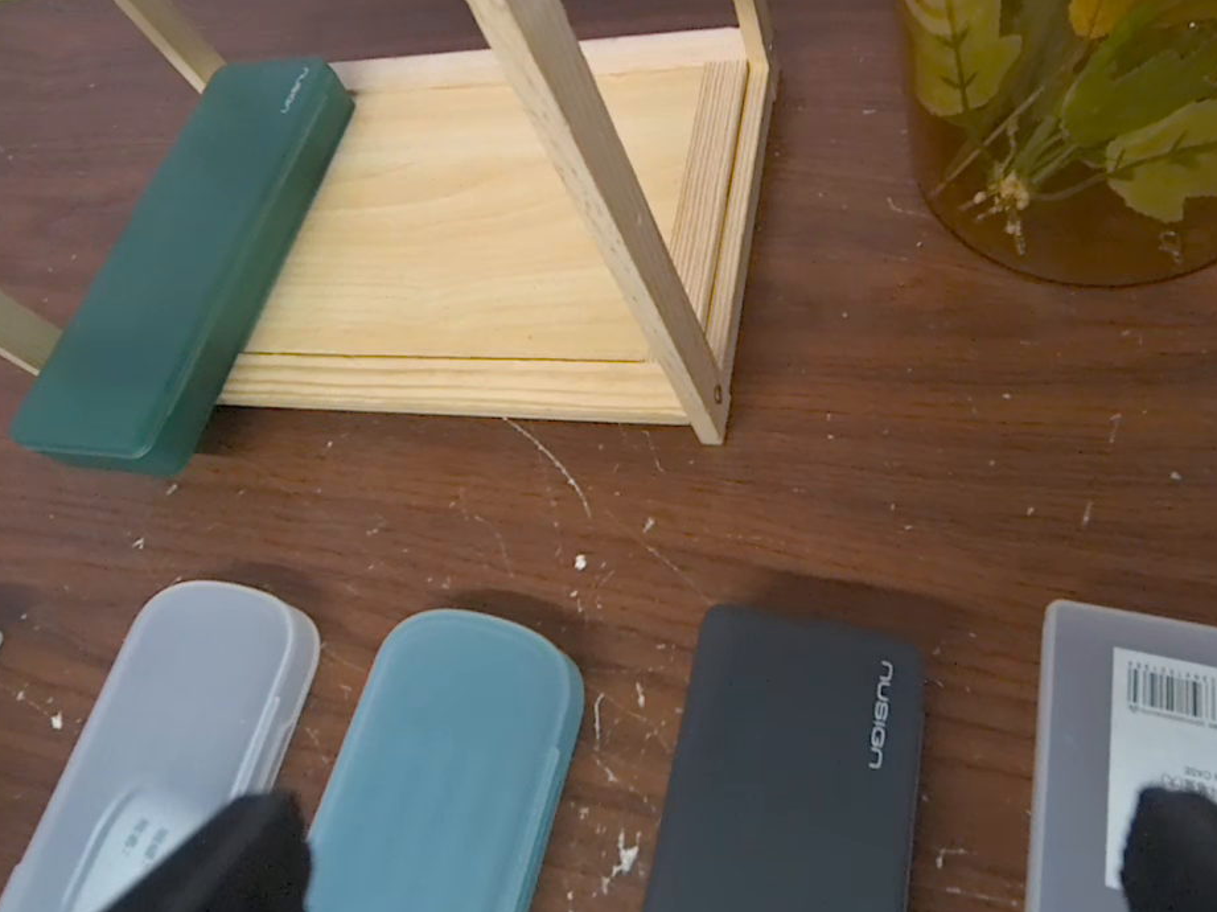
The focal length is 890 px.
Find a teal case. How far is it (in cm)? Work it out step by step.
Pixel: (132, 378)
Edge pixels: (88, 466), (291, 61)
Apparent size = √((291 - 88)² + (466 - 61)²) = 453 px
Actual size ≈ 20.9 cm
Depth = focal length × actual size / apparent size = 890 × 20.9 / 453 = 41.1 cm
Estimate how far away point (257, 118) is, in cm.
44.5
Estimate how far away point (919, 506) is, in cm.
30.7
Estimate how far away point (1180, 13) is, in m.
0.23
